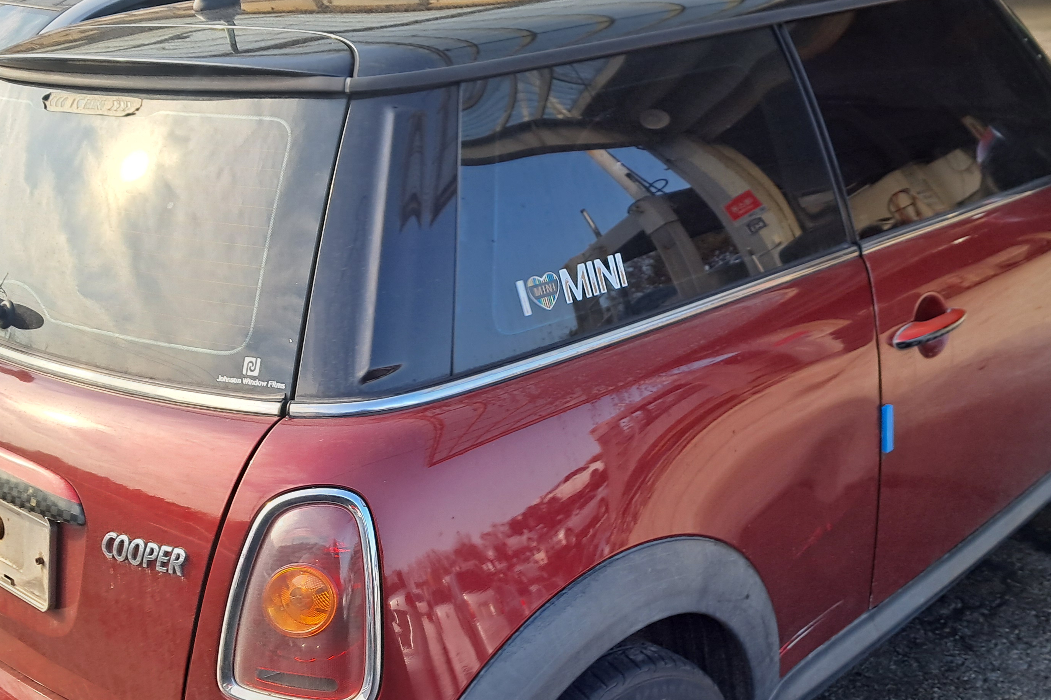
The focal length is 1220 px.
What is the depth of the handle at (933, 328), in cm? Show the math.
Edges: (891, 342), (965, 317)
True span ≈ 12.8 cm
Apparent span = √((965 - 891)² + (342 - 317)²) = 78 px
Distance = focal length × true span / apparent span = 1220 × 12.8 / 78 = 200.2 cm
